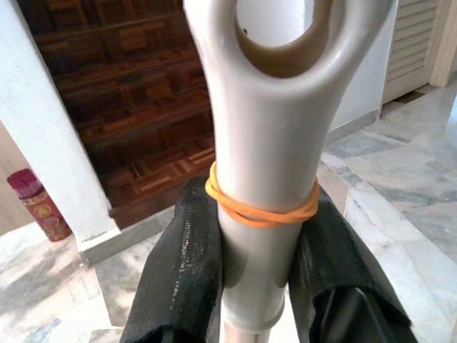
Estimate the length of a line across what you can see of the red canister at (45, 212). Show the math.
True size ≈ 30.6 cm
Opposite edges: (17, 172), (63, 238)
Size in the image = √((63 - 17)² + (238 - 172)²) = 80 px
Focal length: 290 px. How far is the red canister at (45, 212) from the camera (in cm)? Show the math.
Distance from the camera = focal length × true size / size in the image = 290 × 30.6 / 80 = 110.9 cm
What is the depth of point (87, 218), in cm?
95.9
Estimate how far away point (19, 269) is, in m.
1.076
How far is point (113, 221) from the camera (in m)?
1.012
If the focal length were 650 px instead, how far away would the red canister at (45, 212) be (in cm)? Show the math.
Distance from the camera = focal length × true size / size in the image = 650 × 30.6 / 80 = 248.6 cm
